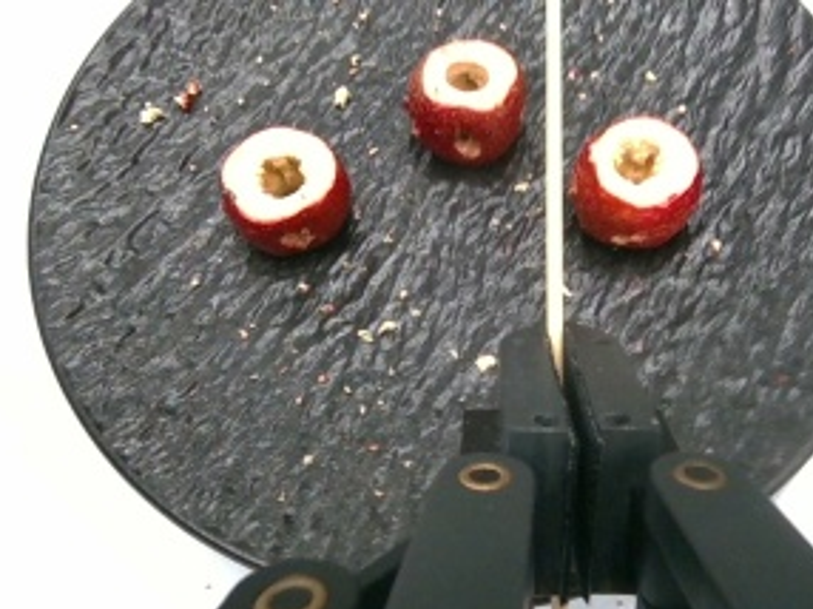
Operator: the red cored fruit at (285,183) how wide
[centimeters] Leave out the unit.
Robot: 2.8
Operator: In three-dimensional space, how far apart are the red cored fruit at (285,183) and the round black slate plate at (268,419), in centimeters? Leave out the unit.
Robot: 5.9
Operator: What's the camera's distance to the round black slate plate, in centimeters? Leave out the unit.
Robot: 13.6
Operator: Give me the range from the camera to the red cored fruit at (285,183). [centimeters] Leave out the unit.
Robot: 15.3
